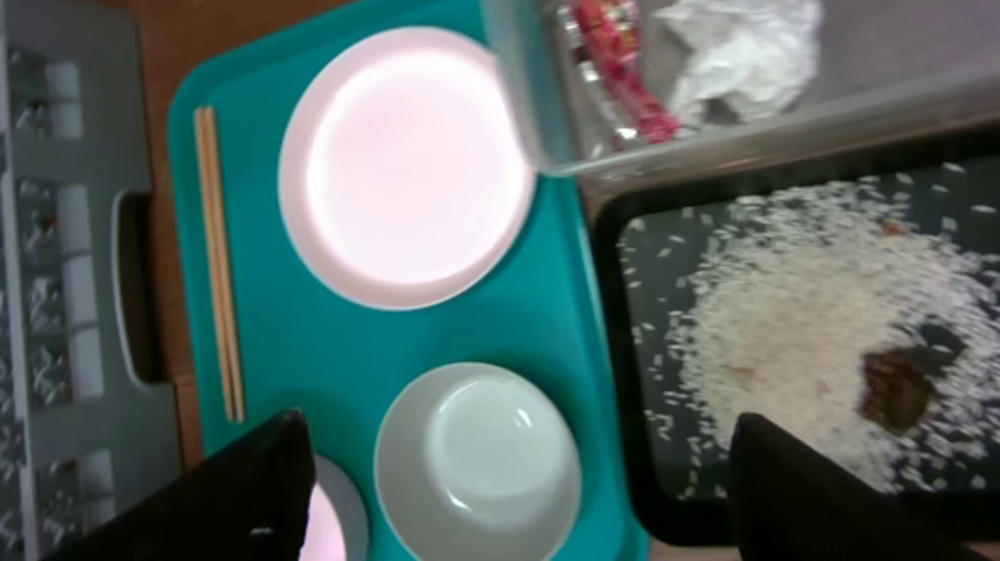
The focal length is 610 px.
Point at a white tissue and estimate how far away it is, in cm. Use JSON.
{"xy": [743, 19], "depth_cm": 30.9}
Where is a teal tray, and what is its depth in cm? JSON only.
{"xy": [333, 355], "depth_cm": 42.4}
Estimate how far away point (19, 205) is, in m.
0.398
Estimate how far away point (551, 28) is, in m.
0.369
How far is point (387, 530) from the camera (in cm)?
39.9
